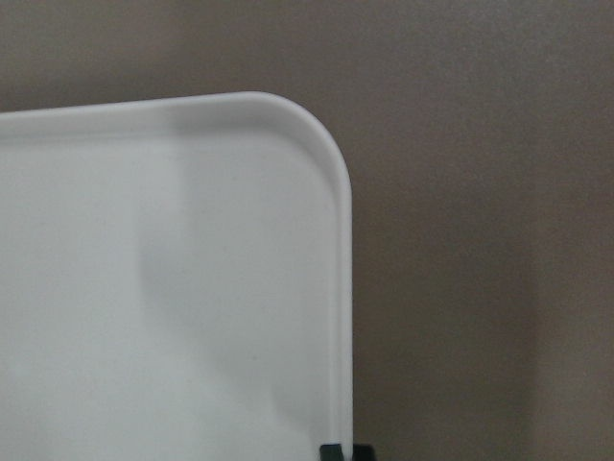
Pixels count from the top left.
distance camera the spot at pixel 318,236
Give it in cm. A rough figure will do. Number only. 19
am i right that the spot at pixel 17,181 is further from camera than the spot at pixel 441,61 Yes.
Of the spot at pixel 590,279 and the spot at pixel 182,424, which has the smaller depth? spot at pixel 590,279
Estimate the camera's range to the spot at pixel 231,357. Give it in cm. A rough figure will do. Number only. 19
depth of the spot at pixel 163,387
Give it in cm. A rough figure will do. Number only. 20
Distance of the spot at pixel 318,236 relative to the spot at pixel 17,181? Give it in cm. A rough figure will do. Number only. 15
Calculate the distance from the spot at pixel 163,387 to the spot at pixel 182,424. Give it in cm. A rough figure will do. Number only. 2
